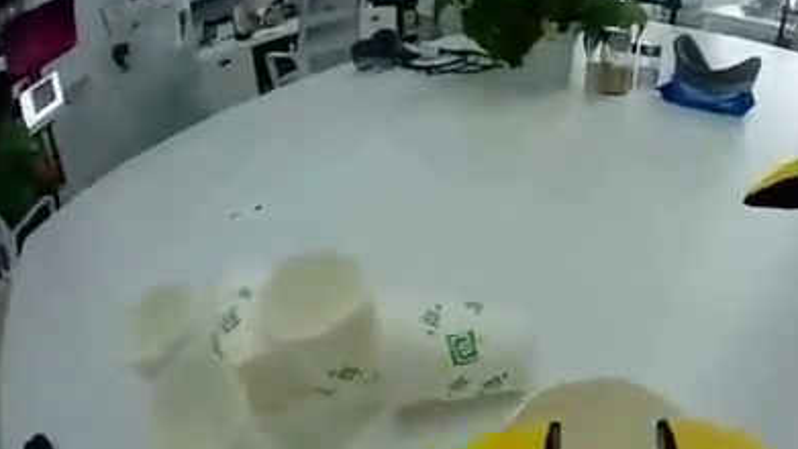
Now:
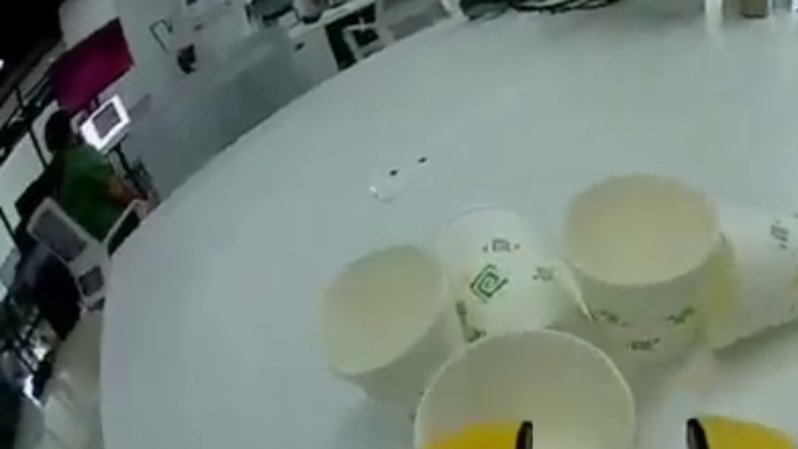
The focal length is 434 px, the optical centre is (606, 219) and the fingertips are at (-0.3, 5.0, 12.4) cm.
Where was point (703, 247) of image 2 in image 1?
[339, 321]
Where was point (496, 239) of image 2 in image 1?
[244, 288]
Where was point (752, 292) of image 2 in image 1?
[402, 367]
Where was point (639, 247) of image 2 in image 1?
[306, 311]
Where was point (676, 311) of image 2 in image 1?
[336, 369]
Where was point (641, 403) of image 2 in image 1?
[328, 440]
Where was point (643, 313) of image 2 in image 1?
[314, 366]
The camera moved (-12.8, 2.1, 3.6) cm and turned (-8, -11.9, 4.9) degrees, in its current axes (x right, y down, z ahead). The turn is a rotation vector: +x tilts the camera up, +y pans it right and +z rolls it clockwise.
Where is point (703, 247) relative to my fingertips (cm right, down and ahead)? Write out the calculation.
In image 1: (339, 321)
Lens distortion: too large to triangulate
Depth by eye ≈ 17.6 cm
Right of the camera = (x − centre x) × depth / focal length = (703 − 606) × 17.6 / 434 = 3.9 cm
Down from the camera = (y − centre y) × depth / focal length = (247 − 219) × 17.6 / 434 = 1.1 cm
Offset = (right, down, depth) − fingertips = (3.9, 1.1, 17.6) − (-0.3, 5.0, 12.4) = (4.2, -3.9, 5.2) cm
Between the fingers? no
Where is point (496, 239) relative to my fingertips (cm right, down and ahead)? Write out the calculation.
In image 1: (244, 288)
Lens distortion: too large to triangulate
Depth by eye ≈ 22.1 cm
Right of the camera = (x − centre x) × depth / focal length = (496 − 606) × 22.1 / 434 = -5.6 cm
Down from the camera = (y − centre y) × depth / focal length = (239 − 219) × 22.1 / 434 = 1.0 cm
Offset = (right, down, depth) − fingertips = (-5.6, 1.0, 22.1) − (-0.3, 5.0, 12.4) = (-5.3, -4.0, 9.7) cm
Between the fingers? no
